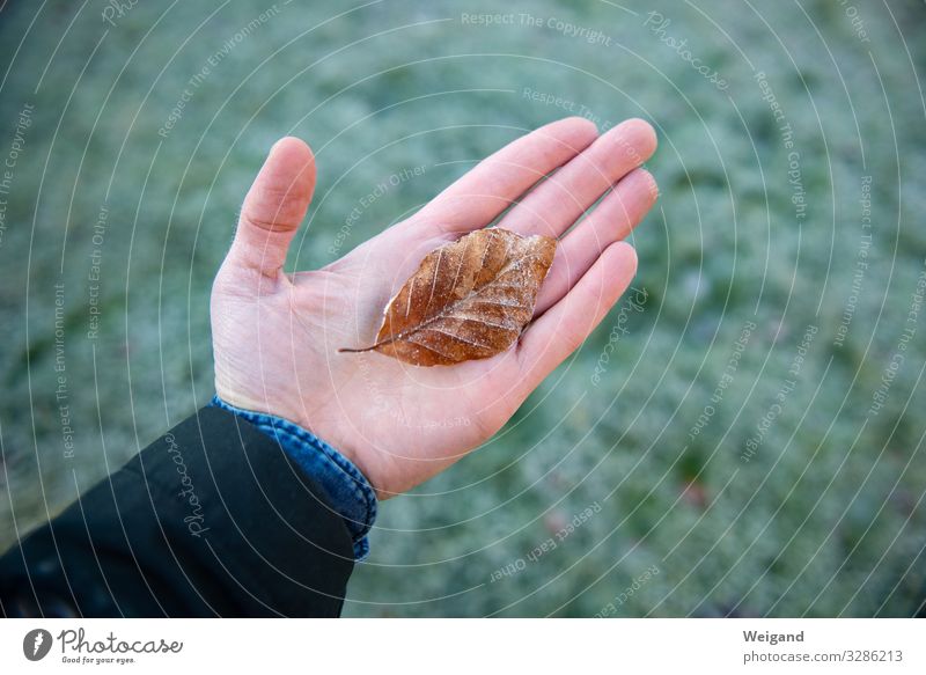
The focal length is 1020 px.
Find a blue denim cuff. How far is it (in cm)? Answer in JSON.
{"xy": [322, 471], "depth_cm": 38.3}
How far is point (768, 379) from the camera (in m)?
0.456
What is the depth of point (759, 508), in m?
0.437
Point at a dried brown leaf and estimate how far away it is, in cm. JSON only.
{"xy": [467, 300], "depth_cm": 39.4}
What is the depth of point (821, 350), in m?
0.456
